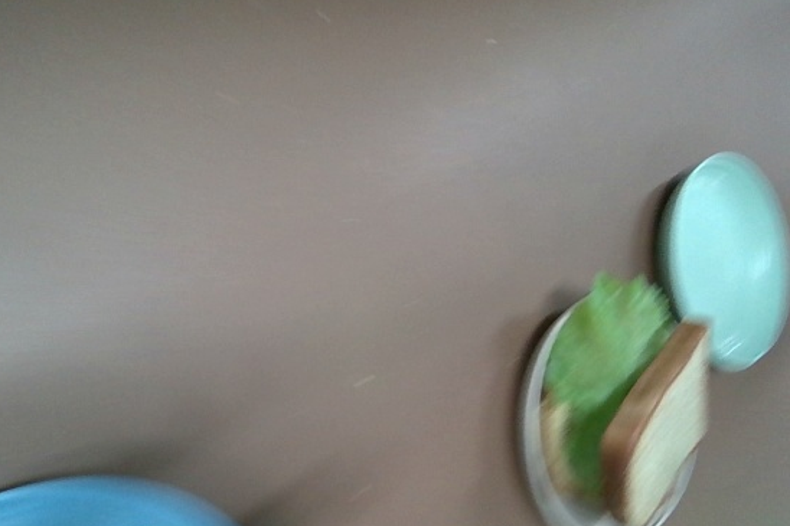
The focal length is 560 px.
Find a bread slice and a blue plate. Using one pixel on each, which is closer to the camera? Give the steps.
Bread slice: pixel (656, 430), depth ≈ 37.2 cm
Blue plate: pixel (722, 239), depth ≈ 54.5 cm
Depths: 37.2 < 54.5
Answer: bread slice
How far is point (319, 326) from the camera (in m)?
0.337
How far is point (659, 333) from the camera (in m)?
0.409
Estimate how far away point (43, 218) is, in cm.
26.8
